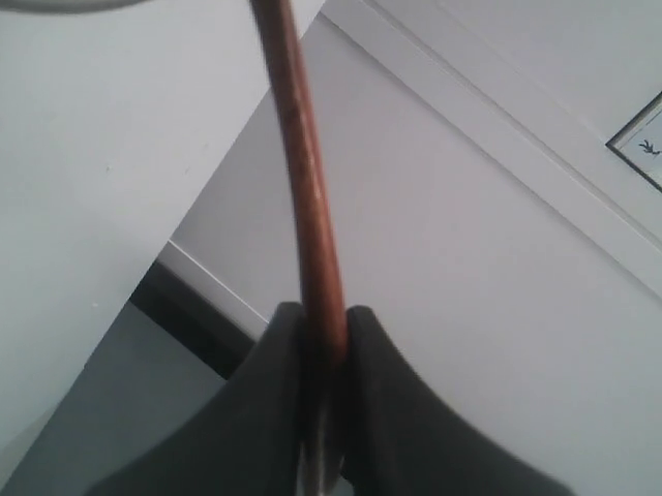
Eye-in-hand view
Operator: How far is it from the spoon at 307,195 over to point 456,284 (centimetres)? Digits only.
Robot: 83.3
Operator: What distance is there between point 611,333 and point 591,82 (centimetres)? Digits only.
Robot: 41.9
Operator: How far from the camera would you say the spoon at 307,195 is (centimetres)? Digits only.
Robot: 10.3
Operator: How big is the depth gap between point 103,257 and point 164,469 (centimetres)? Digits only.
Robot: 27.8
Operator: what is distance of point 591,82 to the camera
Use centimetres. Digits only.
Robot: 77.3
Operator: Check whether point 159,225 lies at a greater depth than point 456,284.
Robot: No
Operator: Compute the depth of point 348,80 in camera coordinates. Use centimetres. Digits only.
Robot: 83.2
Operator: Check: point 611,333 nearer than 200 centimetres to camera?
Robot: Yes
